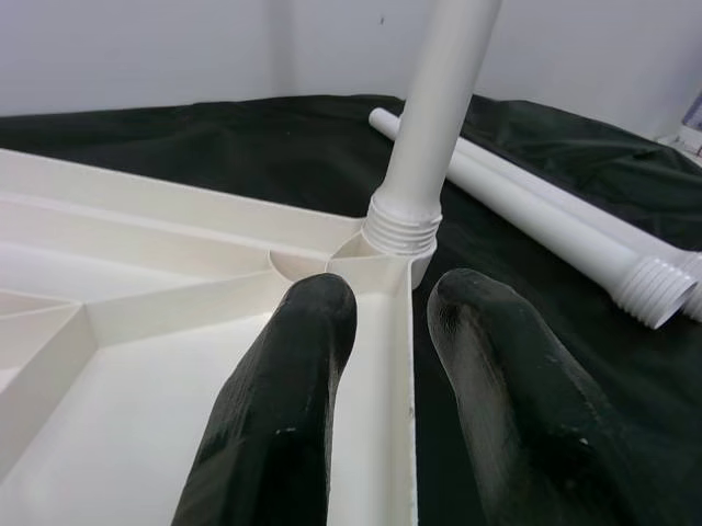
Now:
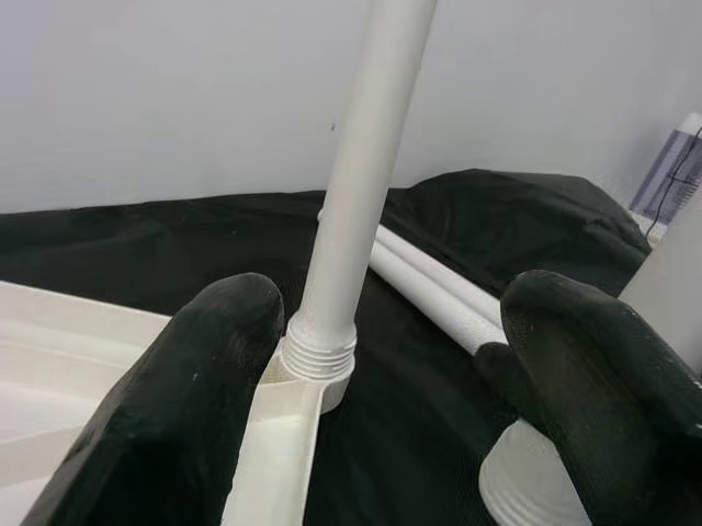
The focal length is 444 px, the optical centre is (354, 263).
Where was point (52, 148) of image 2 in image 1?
[101, 40]
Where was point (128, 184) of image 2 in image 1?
[179, 83]
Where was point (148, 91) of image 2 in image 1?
out of view
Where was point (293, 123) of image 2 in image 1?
[345, 12]
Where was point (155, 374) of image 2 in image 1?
on the gripper
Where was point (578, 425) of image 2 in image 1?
on the gripper
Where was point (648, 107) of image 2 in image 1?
out of view
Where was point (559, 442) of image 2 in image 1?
on the gripper
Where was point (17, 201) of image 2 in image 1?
[71, 100]
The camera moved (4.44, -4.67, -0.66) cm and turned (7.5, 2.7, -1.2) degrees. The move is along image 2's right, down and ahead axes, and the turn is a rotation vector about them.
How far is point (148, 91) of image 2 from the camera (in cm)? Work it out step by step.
Same point in image 1: out of view, so can't triangulate
Depth ≈ 44.4 cm
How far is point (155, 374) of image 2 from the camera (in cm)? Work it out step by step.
Same point in image 1: it moves with the camera, so can't triangulate
Depth ≈ 6.1 cm
